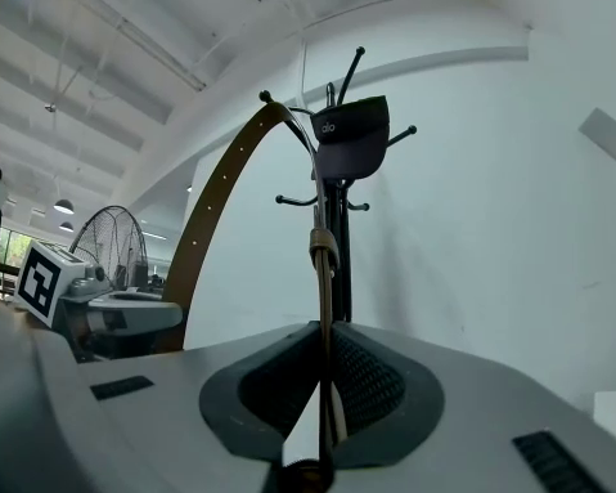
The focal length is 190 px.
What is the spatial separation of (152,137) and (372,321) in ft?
13.91

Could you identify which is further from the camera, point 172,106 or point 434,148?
point 172,106

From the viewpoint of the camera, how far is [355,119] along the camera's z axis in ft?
0.85

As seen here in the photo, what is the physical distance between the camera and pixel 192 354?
70 mm

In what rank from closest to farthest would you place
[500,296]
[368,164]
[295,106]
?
[368,164] < [500,296] < [295,106]

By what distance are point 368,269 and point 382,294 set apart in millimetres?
92

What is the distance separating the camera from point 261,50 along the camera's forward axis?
1.34 meters

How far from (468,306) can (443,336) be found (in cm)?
11.6

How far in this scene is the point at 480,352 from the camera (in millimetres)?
413

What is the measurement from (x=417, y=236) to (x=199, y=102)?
2582 millimetres

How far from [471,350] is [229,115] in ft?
6.23

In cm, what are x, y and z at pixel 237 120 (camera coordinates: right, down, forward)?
(-51.8, -87.4, 117.4)

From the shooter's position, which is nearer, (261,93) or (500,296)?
(261,93)

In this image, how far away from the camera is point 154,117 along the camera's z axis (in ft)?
7.71

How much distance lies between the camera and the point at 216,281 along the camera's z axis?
1.01 meters

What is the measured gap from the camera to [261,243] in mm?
889

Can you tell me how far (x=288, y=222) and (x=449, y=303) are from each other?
2.186 ft

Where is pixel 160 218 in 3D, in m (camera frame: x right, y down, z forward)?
(-3.207, -0.533, 3.676)

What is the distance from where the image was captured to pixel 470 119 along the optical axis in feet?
1.64

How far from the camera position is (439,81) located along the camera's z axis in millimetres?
568

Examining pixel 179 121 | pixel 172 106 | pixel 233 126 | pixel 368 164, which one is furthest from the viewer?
pixel 172 106

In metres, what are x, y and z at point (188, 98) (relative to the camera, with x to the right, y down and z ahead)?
(-1.791, -2.068, 2.123)

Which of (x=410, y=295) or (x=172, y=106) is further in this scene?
(x=172, y=106)
